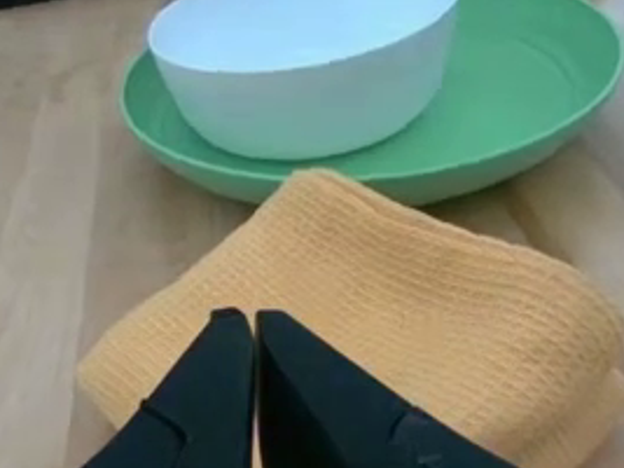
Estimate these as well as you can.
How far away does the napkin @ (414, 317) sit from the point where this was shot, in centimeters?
21.8
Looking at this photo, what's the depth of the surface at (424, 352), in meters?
0.208
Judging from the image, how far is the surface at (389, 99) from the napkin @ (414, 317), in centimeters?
16.2
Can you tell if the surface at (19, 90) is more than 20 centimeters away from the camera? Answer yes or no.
Yes
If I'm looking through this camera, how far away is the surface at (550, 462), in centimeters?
20.9
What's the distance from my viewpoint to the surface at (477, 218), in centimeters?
34.0
